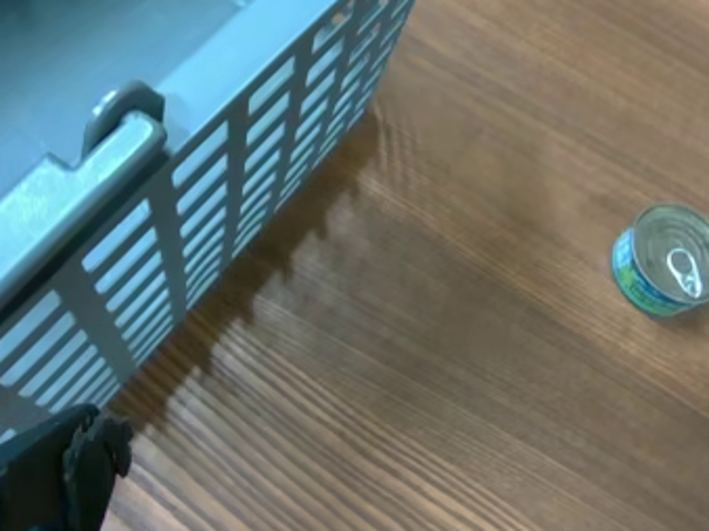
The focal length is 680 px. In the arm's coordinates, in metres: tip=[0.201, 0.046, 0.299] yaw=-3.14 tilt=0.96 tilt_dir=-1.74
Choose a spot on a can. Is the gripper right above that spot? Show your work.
Can: at (670, 251)
Going straight down, the gripper lands at: (307, 524)
Gap right in the image: about 0.227 m
Gap up in the image: about 0.175 m
Image right, in the arm's axes = (cos(yaw), sin(yaw)) = (cos(-3.14), sin(-3.14)) = (-1.000, -0.002)
Image up, in the arm's axes = (-sin(yaw), cos(yaw)) = (0.002, -1.000)
Move = gap right * image right + gap up * image up = 0.227 * (-1.000, -0.002) + 0.175 * (0.002, -1.000) = (-0.227, -0.175) m
Goal = tip + move = (0.201, 0.046) + (-0.227, -0.175) = (-0.026, -0.129) m
Distance to move = sqrt((-0.227)^2 + (-0.175)^2) = 0.287 m
Lined up (within 0.02 m)? 0.287 >= 0.02, so no
